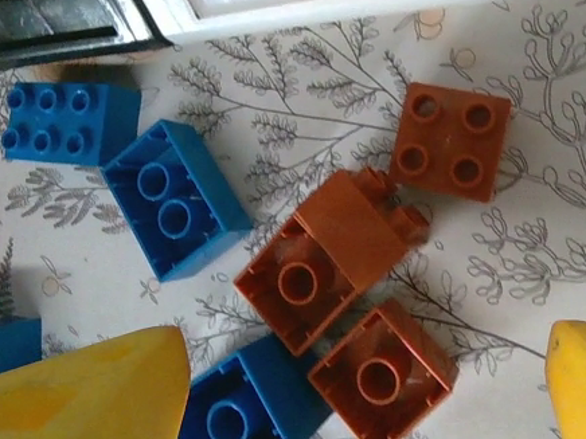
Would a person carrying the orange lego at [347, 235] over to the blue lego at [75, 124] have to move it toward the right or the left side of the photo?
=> left
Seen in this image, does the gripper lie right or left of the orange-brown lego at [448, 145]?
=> left
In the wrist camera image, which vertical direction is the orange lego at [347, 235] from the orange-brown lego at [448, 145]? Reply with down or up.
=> down
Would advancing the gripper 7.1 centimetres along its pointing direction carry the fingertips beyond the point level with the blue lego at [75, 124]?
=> Nope.
